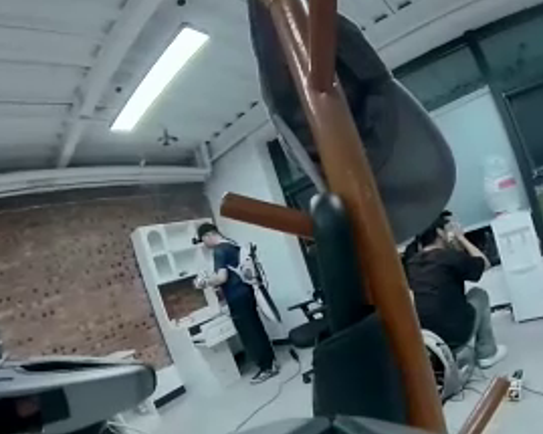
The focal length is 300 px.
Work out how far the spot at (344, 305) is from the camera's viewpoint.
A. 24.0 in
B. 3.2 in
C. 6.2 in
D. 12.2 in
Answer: C. 6.2 in
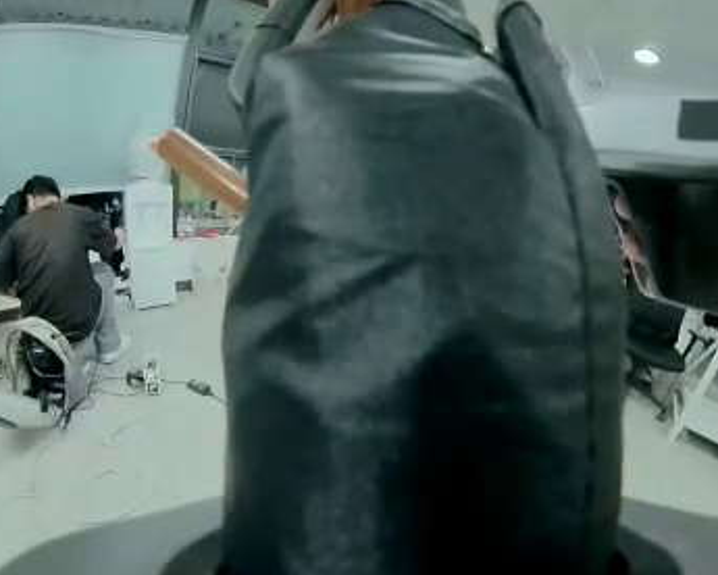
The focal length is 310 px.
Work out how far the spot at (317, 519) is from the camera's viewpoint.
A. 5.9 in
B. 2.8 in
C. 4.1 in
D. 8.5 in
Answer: B. 2.8 in
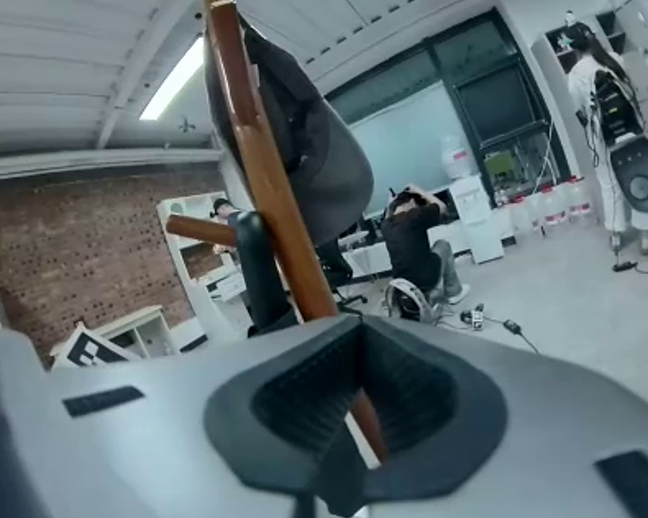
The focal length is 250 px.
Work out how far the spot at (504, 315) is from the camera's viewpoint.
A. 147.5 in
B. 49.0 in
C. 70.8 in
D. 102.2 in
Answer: B. 49.0 in
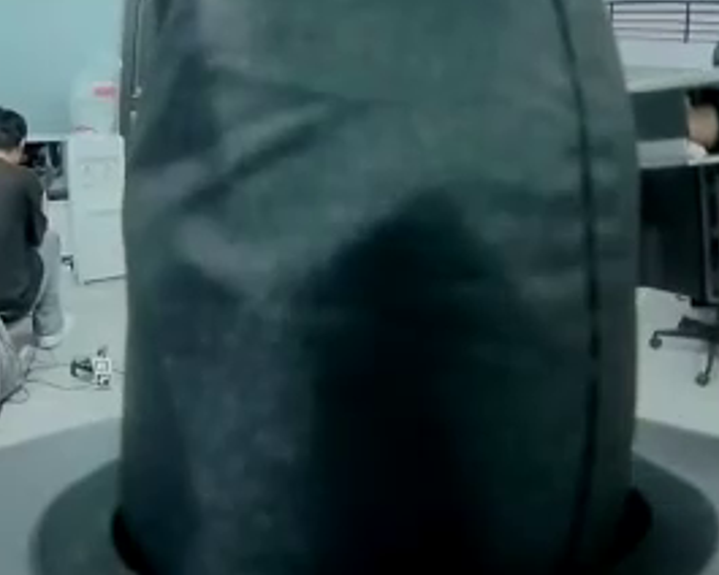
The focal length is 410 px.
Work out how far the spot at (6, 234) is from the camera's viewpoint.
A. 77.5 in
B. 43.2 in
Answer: B. 43.2 in
